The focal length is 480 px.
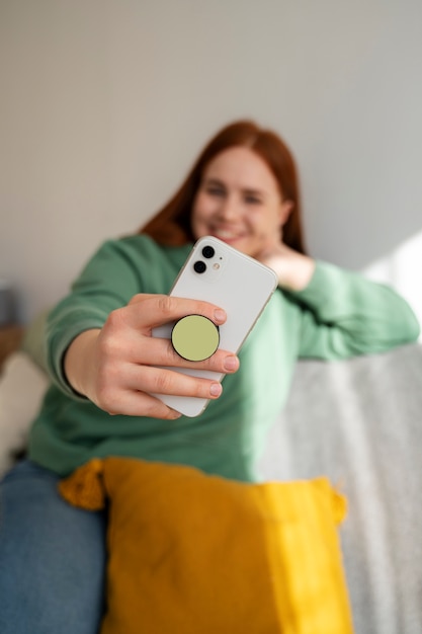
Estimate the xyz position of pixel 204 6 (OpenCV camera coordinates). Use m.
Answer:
(-0.01, -0.72, 1.11)

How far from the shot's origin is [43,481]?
0.77 m

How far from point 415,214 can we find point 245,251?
35 cm

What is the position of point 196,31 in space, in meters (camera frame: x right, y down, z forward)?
(-0.03, -0.67, 1.13)

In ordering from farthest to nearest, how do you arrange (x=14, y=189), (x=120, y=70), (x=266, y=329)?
(x=14, y=189) > (x=120, y=70) > (x=266, y=329)

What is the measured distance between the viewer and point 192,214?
0.98 metres

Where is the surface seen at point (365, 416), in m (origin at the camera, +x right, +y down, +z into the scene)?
(0.27, 0.17, 0.82)

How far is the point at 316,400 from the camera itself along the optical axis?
0.90 meters

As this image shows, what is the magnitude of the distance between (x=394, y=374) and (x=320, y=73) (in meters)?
0.64

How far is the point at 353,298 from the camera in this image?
961 mm

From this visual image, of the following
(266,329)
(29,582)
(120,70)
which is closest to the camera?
(29,582)

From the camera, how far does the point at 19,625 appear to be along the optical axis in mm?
556

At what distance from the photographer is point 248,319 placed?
1.36 feet

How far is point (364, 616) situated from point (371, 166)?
81 centimetres

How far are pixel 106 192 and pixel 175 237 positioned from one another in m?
0.55

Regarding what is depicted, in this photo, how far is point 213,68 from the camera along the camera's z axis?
1124mm

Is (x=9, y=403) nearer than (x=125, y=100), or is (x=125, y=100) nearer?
(x=9, y=403)

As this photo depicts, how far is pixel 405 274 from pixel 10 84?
1.28m

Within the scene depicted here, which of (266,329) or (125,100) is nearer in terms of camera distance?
(266,329)

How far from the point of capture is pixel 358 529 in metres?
0.70

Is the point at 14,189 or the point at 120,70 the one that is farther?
the point at 14,189

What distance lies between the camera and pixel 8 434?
1.01 metres

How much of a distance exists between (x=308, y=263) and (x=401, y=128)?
0.32 m
